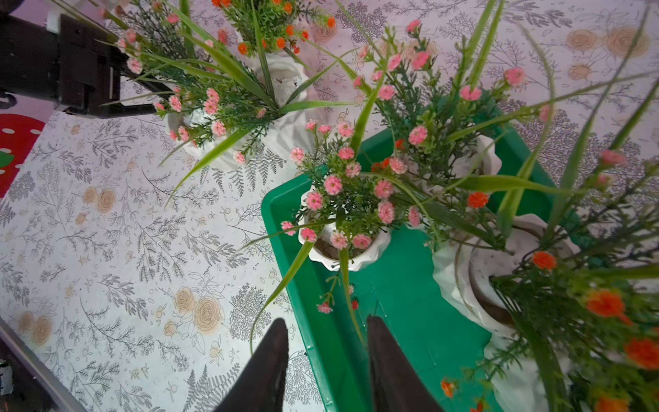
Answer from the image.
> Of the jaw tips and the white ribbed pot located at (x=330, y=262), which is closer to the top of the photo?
the white ribbed pot located at (x=330, y=262)
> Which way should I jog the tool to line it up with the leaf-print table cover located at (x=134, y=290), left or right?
left
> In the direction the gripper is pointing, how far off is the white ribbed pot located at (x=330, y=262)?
3.7 inches
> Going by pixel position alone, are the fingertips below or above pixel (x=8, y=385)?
above
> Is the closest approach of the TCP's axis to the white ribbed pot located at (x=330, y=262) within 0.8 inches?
no
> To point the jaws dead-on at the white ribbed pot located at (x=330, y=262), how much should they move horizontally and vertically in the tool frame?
right by 0.1 inches, down by 1.7 inches
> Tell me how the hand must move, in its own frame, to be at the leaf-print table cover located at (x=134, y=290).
left by 11.0 inches, down by 6.6 inches, forward by 7.1 inches
